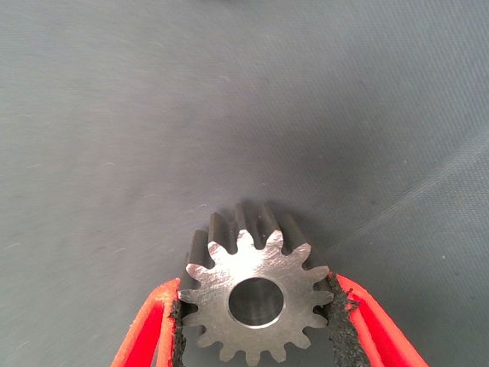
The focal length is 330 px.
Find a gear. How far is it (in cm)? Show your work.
Position in the image: (255, 298)
Edge pixels: (186, 269), (328, 302)
Size in pixels = √((328 − 186)² + (302 − 269)²) = 146 px
True size ≈ 3.8 cm
Depth = focal length × true size / size in pixels = 330 × 3.8 / 146 = 8.6 cm
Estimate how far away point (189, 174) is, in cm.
11.4
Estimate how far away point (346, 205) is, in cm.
11.6
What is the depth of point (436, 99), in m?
0.106
